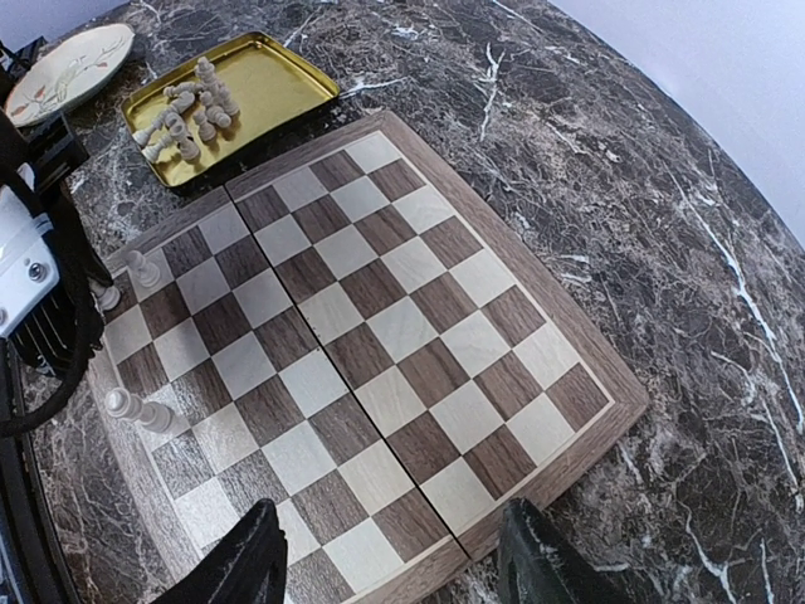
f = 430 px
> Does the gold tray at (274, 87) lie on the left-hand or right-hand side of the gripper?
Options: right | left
left
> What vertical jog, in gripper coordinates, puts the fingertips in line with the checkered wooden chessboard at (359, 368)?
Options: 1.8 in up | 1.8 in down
1.8 in down
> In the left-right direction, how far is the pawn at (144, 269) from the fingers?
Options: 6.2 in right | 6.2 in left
6.2 in left
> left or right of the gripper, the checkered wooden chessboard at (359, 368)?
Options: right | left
left
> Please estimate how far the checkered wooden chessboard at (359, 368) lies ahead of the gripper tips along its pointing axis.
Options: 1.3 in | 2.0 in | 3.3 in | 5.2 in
5.2 in
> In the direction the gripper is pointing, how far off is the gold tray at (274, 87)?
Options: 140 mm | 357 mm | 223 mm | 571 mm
357 mm
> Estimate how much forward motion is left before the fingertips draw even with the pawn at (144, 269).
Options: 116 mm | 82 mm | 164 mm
164 mm
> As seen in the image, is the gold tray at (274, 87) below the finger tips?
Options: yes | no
no
